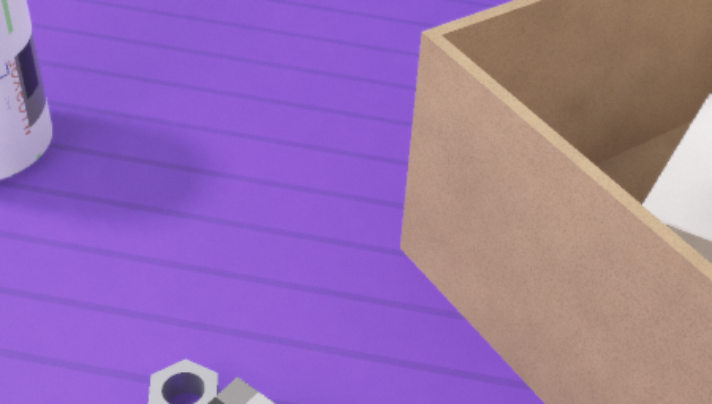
The distance from the camera to the nut at (174, 385) is 42.1 centimeters.
Relative to the camera, the surface at (200, 392) sits at a depth of 42.4 centimeters.
The nut at (174, 385) and the surface at (497, 252) sit about 13.9 centimeters from each other.
The surface at (355, 154) appears at a camera distance of 53.8 centimeters.
Of the surface at (571, 384) and the surface at (695, 92), the shallower in depth is the surface at (571, 384).
From the viewpoint of this photo, the surface at (497, 252) is 41.9 centimeters away.
